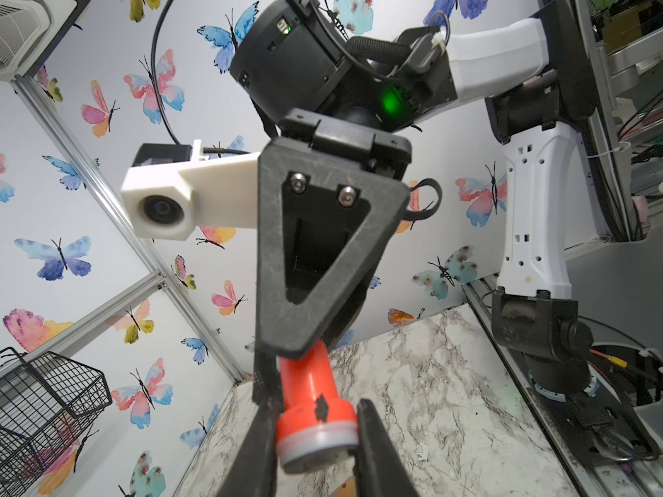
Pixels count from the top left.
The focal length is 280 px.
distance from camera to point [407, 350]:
608 mm
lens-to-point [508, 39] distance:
268 mm
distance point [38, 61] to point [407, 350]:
1025 mm
